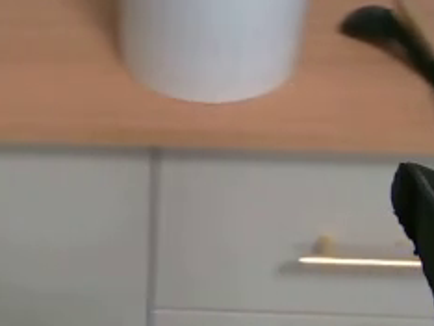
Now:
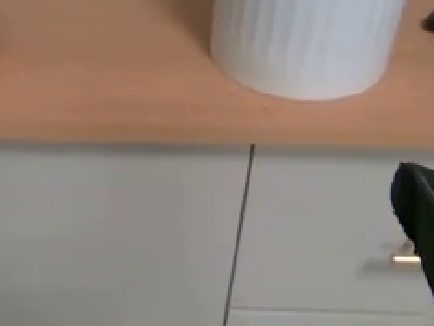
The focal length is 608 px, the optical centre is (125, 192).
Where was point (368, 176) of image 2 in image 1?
[271, 178]
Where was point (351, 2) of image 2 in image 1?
[239, 7]
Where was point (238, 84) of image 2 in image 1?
[142, 86]
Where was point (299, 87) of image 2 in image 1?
[198, 90]
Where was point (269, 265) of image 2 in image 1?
[187, 265]
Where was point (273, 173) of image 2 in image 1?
[177, 174]
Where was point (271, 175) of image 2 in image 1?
[176, 176]
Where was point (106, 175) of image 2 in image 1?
[14, 175]
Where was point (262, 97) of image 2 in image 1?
[163, 99]
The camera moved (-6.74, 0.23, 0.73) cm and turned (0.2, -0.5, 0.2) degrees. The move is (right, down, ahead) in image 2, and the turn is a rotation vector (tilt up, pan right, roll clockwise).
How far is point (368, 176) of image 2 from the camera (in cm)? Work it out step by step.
Match in image 1: (271, 178)
Lens distortion: small
Without the rotation = (271, 178) rotated by (-0.2, 0.5, -0.2) degrees = (277, 180)
Disparity in x = 277 - 368 = -91 px
Pixels from centre = 277 - 125 = 152 px
Depth = (focal length × move right - pixels from centre × move ahead) / disparity = (608 × (-6.74) - 152 × 0.73) / (-91) = (-4097.92 - 110.96) / (-91) = -4208.88 / (-91) = 46.3 cm
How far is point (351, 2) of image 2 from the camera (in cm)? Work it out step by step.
Match in image 1: (239, 7)
Lens distortion: small
Without the rotation = (239, 7) rotated by (-0.2, 0.5, -0.2) degrees = (244, 9)
Disparity in x = 244 - 351 = -107 px
Pixels from centre = 244 - 125 = 119 px
Depth = (focal length × move right - pixels from centre × move ahead) / disparity = (608 × (-6.74) - 119 × 0.73) / (-107) = (-4097.92 - 86.87) / (-107) = -4184.79 / (-107) = 39.1 cm
